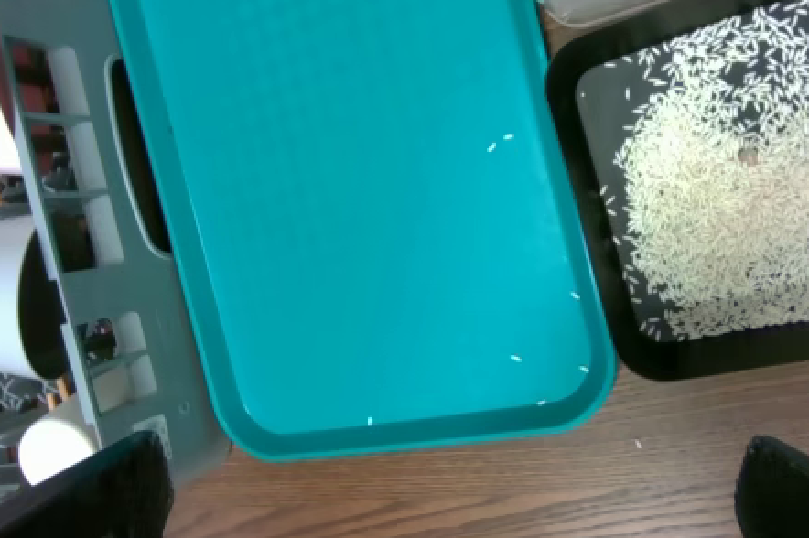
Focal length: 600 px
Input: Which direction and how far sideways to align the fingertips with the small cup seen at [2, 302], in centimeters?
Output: Left by 26.9 centimeters
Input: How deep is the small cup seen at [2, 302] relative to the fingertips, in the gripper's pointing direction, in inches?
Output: 9.2 inches
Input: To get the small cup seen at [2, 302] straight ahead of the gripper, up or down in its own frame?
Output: Down
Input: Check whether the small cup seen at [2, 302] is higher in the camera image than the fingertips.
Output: Yes
